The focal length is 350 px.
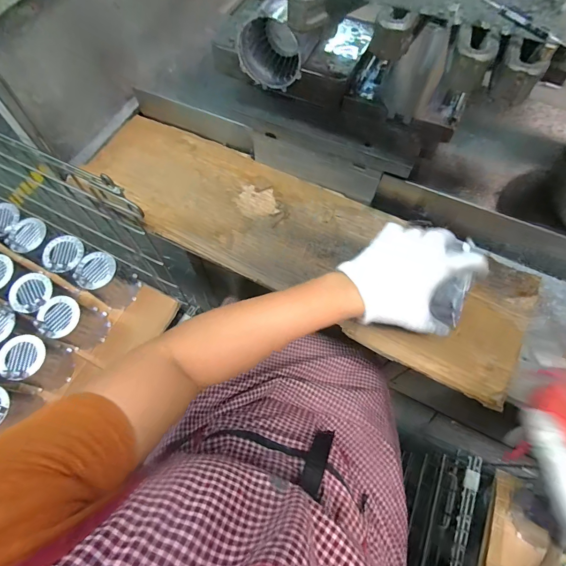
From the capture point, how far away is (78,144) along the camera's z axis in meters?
0.65

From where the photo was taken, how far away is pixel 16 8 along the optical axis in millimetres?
456

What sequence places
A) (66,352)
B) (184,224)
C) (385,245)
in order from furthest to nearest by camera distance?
1. (66,352)
2. (184,224)
3. (385,245)

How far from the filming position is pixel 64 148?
2.048 feet

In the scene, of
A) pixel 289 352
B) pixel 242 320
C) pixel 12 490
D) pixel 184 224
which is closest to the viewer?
pixel 12 490

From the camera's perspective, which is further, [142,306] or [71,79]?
[142,306]

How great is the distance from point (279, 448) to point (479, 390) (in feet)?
0.86

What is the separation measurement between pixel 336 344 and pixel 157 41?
2.284ft

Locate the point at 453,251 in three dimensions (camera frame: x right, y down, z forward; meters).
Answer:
(0.181, -0.032, 0.388)

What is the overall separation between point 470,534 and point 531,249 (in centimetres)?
51.5

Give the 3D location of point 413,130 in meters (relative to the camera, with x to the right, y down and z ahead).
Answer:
(0.180, -0.210, 0.508)

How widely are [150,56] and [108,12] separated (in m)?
0.11

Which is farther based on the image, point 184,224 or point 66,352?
point 66,352

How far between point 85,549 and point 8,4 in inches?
24.22

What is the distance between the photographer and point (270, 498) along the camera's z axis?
282 millimetres

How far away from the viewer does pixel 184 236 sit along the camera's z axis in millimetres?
543

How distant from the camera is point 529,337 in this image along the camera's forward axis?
0.48m

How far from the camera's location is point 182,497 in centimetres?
24.3

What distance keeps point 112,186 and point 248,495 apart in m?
0.42

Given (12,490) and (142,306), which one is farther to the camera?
(142,306)

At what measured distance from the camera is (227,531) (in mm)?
240

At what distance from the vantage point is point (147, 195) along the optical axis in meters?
0.57

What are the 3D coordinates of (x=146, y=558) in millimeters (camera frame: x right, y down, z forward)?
(-82, 165, 194)
